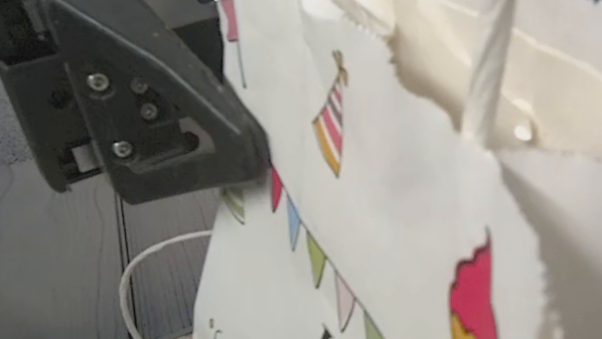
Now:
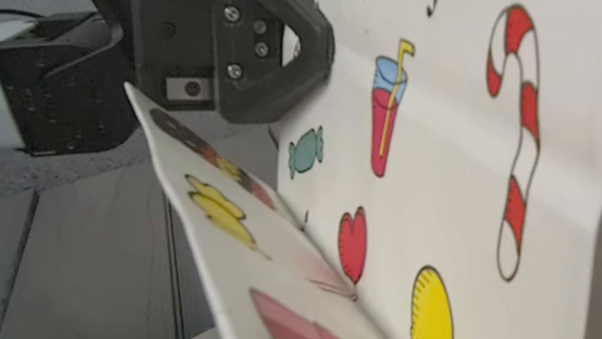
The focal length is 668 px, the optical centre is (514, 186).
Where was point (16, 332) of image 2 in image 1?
out of view
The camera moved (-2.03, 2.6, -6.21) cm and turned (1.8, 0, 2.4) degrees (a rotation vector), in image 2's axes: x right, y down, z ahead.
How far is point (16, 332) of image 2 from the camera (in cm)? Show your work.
In image 1: out of view, so can't triangulate
Depth by eye: about 72.5 cm
